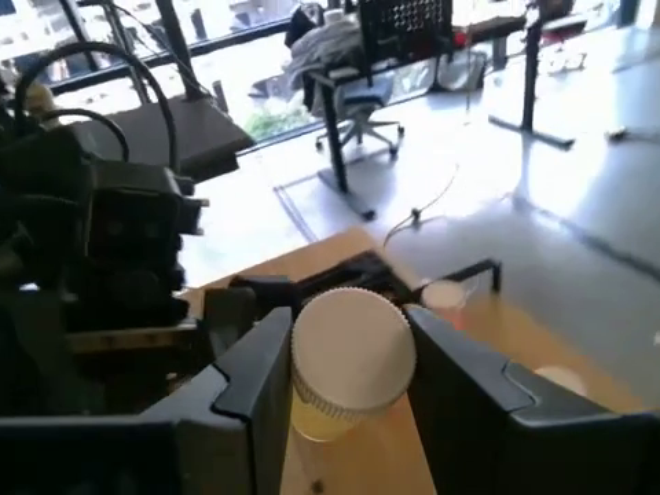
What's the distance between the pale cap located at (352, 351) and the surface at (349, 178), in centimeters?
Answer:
Straight line: 291.8 cm.
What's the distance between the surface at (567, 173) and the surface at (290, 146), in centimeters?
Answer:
Straight line: 203.1 cm.
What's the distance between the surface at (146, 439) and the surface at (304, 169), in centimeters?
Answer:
Straight line: 322.5 cm.
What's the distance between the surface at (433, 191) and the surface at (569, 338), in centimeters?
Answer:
Straight line: 123.4 cm.
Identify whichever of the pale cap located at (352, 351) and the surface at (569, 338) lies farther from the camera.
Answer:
The surface at (569, 338) is the farther one.
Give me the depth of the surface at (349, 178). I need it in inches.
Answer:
116.8 in.
